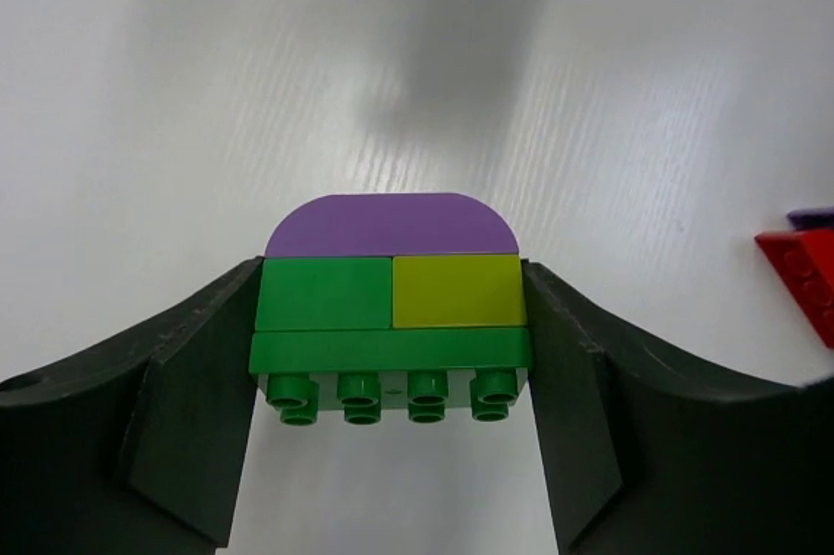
With the camera turning leftward, would whatever is at the centre of the current view leave the shot later or earlier than the red lego at (820, 265)?
(A) later
(B) earlier
A

Trimming a strip off just one side edge, which side, left or right, would you crop to cut out the multicoloured block at (393, 309) but keep the red lego at (820, 265)?
(A) right
(B) left
B

